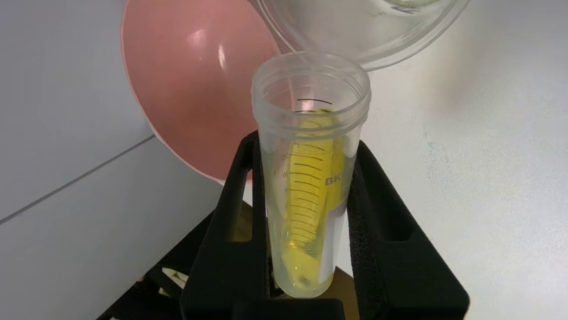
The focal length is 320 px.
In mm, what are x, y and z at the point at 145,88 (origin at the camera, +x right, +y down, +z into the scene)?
(-114, -59, 260)

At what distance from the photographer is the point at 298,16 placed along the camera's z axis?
0.24 metres

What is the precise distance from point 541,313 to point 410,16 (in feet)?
0.82

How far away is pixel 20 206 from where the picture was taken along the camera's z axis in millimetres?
308

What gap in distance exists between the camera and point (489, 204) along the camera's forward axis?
236 mm

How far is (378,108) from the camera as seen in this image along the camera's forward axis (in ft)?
0.81

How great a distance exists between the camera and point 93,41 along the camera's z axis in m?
0.28

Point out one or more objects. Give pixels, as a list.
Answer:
- yellow test tube (309, 196)

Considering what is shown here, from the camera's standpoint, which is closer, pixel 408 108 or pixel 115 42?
pixel 408 108

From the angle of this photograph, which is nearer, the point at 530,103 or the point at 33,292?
the point at 530,103

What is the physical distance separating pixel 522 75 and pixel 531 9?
36 mm

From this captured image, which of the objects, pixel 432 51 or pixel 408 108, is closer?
pixel 432 51

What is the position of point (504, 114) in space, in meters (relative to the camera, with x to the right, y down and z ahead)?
(0.138, -0.028, 0.203)

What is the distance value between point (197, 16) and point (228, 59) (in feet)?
0.14

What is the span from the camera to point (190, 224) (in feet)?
2.48

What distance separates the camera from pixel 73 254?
1.381 feet

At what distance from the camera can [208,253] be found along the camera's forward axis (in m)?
0.07

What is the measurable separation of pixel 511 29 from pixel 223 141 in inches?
8.33
